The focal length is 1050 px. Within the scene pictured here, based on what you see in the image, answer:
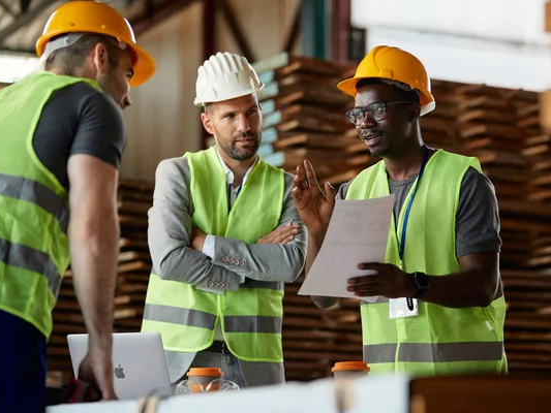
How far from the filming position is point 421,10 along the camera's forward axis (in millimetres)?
10107

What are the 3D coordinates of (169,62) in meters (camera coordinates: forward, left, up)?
(16.72, 1.70, 2.30)

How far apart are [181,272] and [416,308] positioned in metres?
1.03

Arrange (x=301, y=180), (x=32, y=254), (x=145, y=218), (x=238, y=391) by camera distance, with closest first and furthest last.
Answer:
(x=238, y=391) < (x=32, y=254) < (x=301, y=180) < (x=145, y=218)

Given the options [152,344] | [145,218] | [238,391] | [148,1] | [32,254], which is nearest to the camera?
[238,391]

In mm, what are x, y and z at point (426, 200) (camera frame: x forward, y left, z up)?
(4132, -595, 22)

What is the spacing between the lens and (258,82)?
16.0 feet

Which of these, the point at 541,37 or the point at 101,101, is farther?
the point at 541,37

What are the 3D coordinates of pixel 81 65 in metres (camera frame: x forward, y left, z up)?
(3.28, 0.61, 0.44)

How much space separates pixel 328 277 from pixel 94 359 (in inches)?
47.2

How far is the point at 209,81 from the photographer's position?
4776 millimetres

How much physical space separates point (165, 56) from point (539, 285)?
9.68 meters

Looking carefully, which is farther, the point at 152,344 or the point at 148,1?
the point at 148,1

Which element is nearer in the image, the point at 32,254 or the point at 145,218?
the point at 32,254

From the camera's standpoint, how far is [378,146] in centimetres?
429

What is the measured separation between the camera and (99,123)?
9.66 ft

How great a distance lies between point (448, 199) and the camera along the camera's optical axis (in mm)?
4089

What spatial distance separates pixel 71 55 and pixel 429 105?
1.88 meters

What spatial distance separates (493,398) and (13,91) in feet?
6.00

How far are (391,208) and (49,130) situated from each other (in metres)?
1.33

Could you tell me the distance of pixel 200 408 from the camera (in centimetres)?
244

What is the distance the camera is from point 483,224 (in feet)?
13.1

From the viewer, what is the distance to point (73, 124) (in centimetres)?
295
